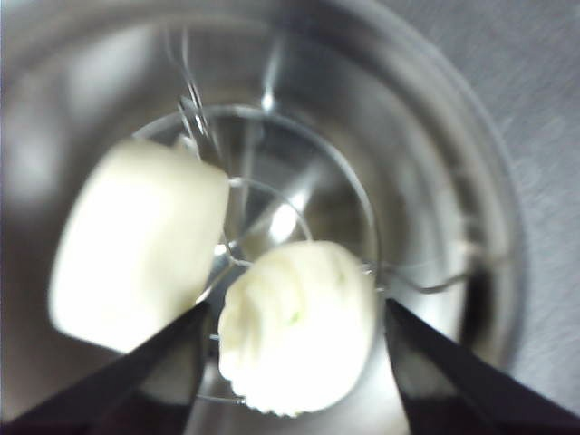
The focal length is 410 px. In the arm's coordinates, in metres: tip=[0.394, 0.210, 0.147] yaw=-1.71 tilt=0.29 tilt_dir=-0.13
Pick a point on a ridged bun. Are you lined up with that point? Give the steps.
Ridged bun: pixel (299, 326)
Going straight down, the gripper lands at: (300, 314)
Offset right in the image ≈ -0.001 m
Offset up in the image ≈ -0.001 m
Image right, in the arm's axes = (cos(yaw), sin(yaw)) = (cos(-1.71), sin(-1.71)) = (-0.139, -0.990)
Image up, in the arm's axes = (-sin(yaw), cos(yaw)) = (0.990, -0.139)
Move = offset right × image right + offset up × image up = -0.001 × (-0.139, -0.990) + (-0.001) × (0.990, -0.139) = (-0.001, 0.001) m
New position = tip + move = (0.394, 0.210) + (-0.001, 0.001) = (0.393, 0.211) m
Distance to move = √((-0.001)² + 0.001²) = 0.001 m
Lined up (within 0.02 m)? 0.001 < 0.02, so yes
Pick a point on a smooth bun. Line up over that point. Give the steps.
Smooth bun: pixel (137, 245)
Going straight down, the gripper lands at: (300, 314)
Offset right in the image ≈ -0.044 m
Offset up in the image ≈ 0.023 m
Image right, in the arm's axes = (cos(yaw), sin(yaw)) = (cos(-1.71), sin(-1.71)) = (-0.139, -0.990)
Image up, in the arm's axes = (-sin(yaw), cos(yaw)) = (0.990, -0.139)
Move = offset right × image right + offset up × image up = -0.044 × (-0.139, -0.990) + 0.023 × (0.990, -0.139) = (0.029, 0.040) m
New position = tip + move = (0.394, 0.210) + (0.029, 0.040) = (0.423, 0.250) m
Distance to move = √(0.029² + 0.040²) = 0.049 m
Already lined up (within 0.02 m)? 0.049 ≥ 0.02, so no
